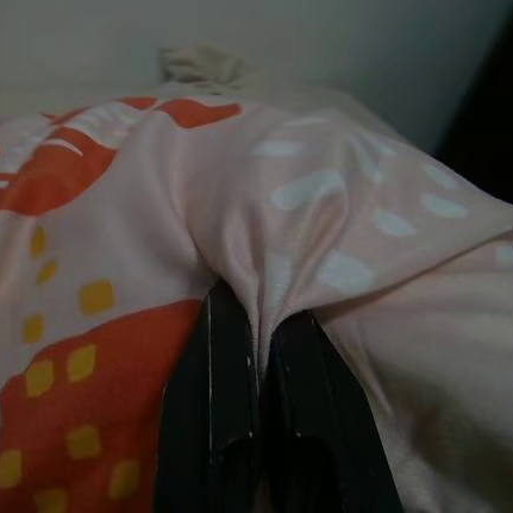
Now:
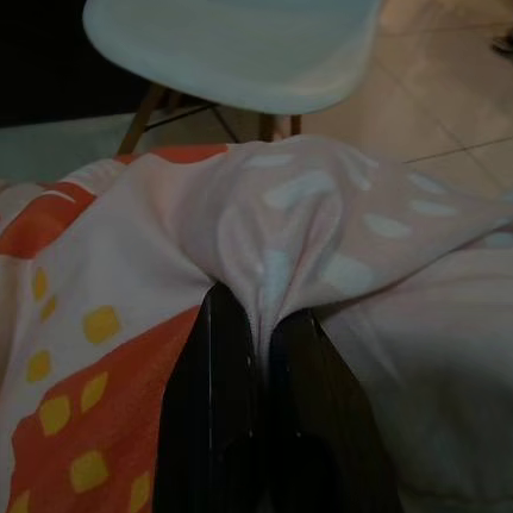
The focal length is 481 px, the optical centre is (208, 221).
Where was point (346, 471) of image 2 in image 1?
on the gripper
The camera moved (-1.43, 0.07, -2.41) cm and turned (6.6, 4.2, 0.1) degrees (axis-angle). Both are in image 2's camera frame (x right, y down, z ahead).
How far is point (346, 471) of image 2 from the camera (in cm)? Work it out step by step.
In image 1: it moves with the camera, so can't triangulate
Depth ≈ 6.3 cm
